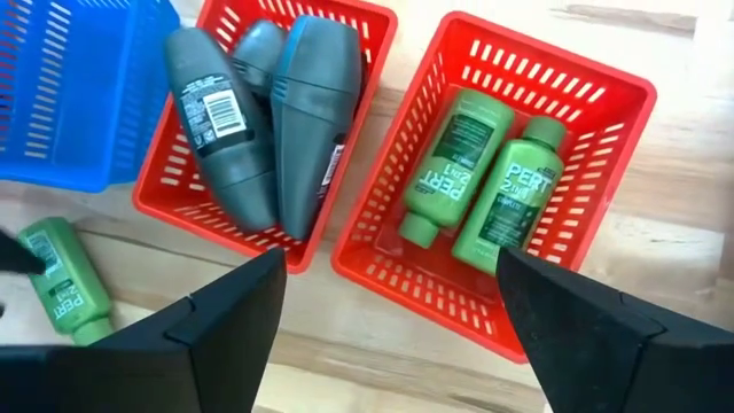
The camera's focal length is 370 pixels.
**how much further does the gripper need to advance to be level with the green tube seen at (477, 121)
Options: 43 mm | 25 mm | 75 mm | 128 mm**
128 mm

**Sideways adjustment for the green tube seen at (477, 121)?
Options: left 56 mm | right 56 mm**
right 56 mm

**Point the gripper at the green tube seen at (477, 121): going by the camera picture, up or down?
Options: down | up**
up

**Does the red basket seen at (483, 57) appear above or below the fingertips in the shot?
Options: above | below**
above

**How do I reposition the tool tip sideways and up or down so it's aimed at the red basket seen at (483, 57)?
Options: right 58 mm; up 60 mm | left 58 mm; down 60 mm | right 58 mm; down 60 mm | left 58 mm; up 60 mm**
right 58 mm; up 60 mm

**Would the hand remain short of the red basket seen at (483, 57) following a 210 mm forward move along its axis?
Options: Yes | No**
No

